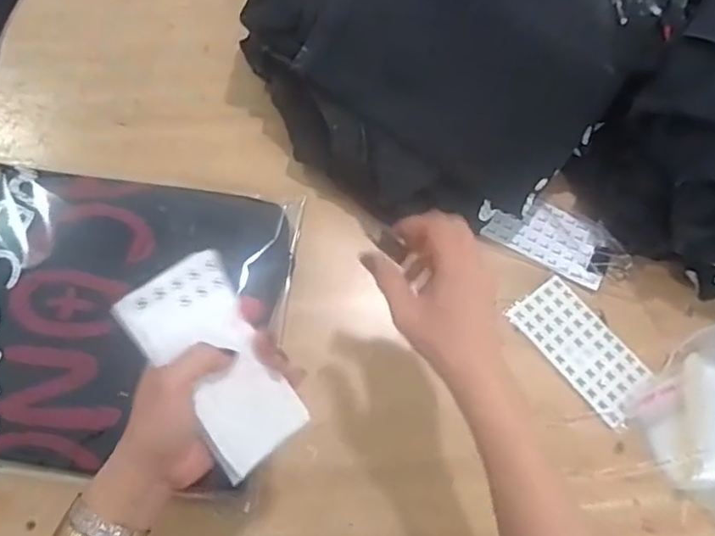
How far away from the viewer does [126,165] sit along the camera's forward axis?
2.034 feet

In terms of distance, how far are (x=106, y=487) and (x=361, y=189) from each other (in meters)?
0.342

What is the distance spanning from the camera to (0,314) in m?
0.521

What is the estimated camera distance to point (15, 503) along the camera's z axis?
0.489 metres

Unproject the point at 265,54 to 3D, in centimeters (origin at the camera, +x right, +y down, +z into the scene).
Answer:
(-9.4, -21.8, 59.6)

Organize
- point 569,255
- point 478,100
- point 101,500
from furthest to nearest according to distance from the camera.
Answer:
point 569,255 → point 478,100 → point 101,500

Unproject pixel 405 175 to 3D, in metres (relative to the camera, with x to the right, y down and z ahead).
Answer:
(0.045, -0.090, 0.575)

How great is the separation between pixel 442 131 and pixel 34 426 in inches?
17.75

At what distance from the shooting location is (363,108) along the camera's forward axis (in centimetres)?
56.5

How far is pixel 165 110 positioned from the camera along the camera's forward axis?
0.646 metres

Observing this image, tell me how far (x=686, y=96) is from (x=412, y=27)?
0.238 meters

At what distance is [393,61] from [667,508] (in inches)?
18.23

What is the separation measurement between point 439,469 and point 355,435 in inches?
2.97

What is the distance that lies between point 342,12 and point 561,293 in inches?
13.62

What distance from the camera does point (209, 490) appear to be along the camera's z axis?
1.635ft

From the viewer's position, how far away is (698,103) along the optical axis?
0.504 meters

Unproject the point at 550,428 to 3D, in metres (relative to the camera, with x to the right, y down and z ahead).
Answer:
(0.171, 0.143, 0.553)

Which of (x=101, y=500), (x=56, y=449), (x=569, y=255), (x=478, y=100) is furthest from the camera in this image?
(x=569, y=255)

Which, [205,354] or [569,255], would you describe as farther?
[569,255]

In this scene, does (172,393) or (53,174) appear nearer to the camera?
(172,393)

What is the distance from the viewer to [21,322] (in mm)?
519

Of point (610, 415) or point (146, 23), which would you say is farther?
point (146, 23)

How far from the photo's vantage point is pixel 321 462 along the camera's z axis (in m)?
0.522
